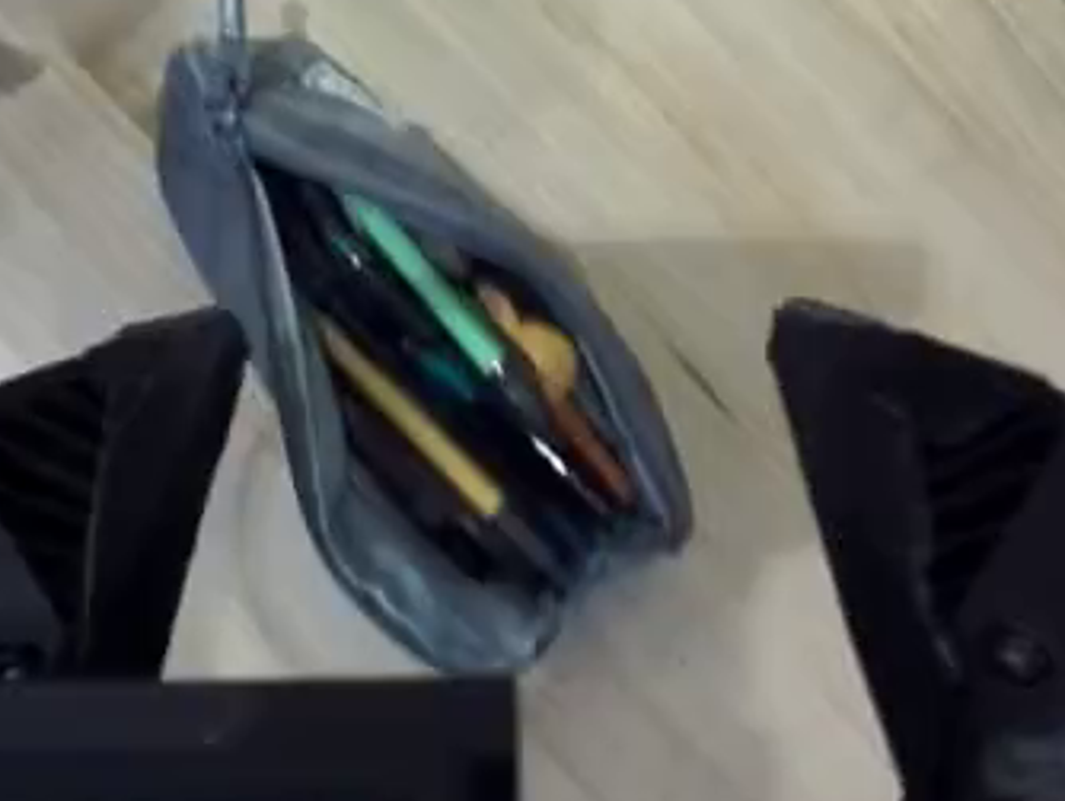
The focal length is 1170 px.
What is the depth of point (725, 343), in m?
0.434
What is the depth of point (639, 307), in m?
0.435
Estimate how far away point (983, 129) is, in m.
0.437
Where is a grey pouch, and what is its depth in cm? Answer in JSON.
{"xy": [263, 106], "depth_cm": 34.9}
